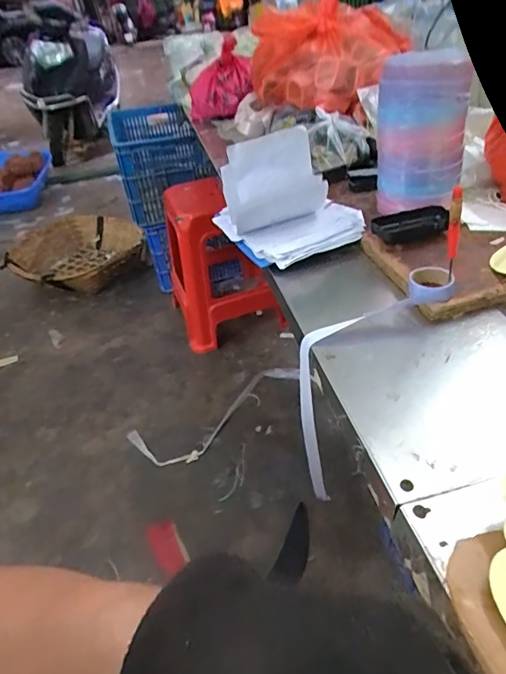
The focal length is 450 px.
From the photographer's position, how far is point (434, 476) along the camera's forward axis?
355 millimetres

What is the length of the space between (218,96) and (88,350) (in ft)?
3.27

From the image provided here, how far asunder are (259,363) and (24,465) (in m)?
0.77

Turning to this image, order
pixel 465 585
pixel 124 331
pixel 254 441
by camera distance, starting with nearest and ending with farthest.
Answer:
pixel 465 585, pixel 254 441, pixel 124 331

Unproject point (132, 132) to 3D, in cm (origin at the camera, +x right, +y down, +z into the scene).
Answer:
(-51.5, -87.4, 192.1)

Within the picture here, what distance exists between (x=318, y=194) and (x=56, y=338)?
1399 mm

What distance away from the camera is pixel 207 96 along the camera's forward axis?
1221 mm

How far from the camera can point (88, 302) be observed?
1899 millimetres

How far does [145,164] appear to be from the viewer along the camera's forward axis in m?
1.61

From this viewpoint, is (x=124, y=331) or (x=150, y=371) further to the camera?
(x=124, y=331)

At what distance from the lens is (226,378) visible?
1.48 m

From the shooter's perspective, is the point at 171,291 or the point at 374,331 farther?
the point at 171,291

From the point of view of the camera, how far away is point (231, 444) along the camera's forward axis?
1.30 m

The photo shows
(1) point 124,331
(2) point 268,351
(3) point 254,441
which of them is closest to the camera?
(3) point 254,441

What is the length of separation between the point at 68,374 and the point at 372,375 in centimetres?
138.4

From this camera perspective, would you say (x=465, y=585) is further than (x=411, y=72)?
No

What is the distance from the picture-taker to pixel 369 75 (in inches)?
31.90

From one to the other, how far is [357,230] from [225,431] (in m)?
0.84

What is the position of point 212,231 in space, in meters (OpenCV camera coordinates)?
(-0.126, -0.329, 1.403)

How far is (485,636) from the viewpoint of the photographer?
267mm

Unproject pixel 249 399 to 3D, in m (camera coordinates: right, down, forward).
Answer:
(-0.010, 0.189, 1.383)

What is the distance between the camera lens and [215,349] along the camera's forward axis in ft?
5.29

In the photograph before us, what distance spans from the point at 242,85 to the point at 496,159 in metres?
0.84
